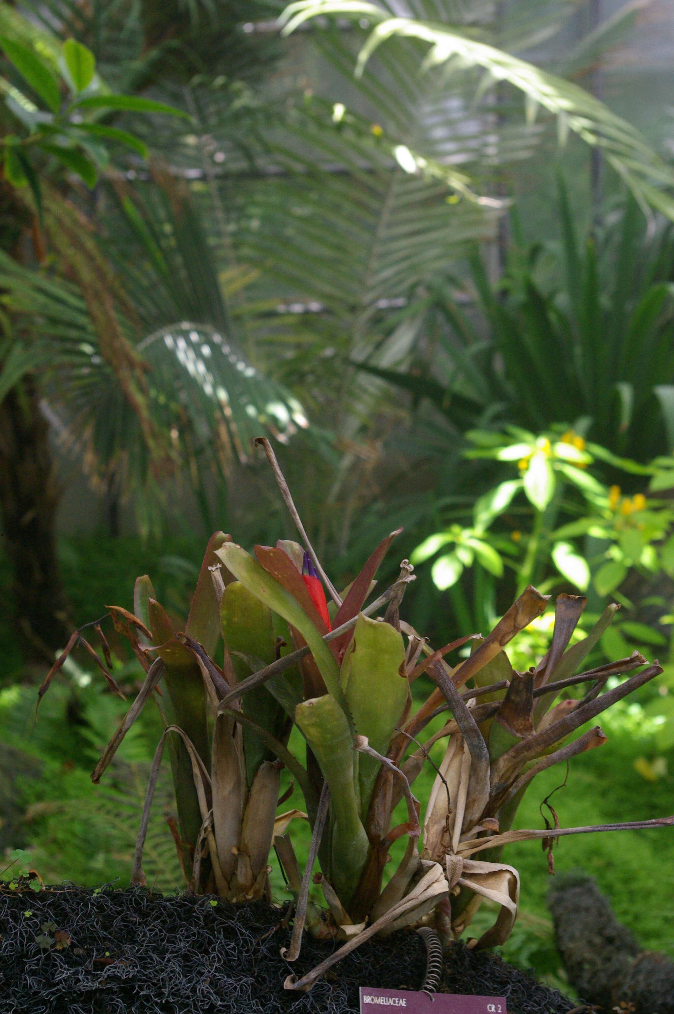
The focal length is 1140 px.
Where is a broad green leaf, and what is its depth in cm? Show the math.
Pixel: (375, 692)
Opposite edges: (365, 816), (377, 622)
Apparent span = sqrt((377 - 365)**2 + (816 - 622)**2) = 194 px
Actual span ~ 13.9 cm
Distance = focal length * actual span / apparent span = 1140 * 13.9 / 194 = 81.7 cm
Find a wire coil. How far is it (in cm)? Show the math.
Pixel: (432, 958)
Opposite edges: (429, 926), (434, 992)
Apparent span = sqrt((434 - 429)**2 + (992 - 926)**2) = 66 px
Actual span ~ 4.9 cm
Distance = focal length * actual span / apparent span = 1140 * 4.9 / 66 = 84.6 cm
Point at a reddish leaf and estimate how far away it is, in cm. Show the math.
Pixel: (360, 590)
Opposite edges: (334, 644), (396, 528)
Apparent span = sqrt((396 - 334)**2 + (644 - 528)**2) = 132 px
Actual span ~ 9.9 cm
Distance = focal length * actual span / apparent span = 1140 * 9.9 / 132 = 85.5 cm
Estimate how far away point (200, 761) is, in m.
0.903
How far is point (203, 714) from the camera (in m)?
0.917
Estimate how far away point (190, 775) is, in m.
0.922
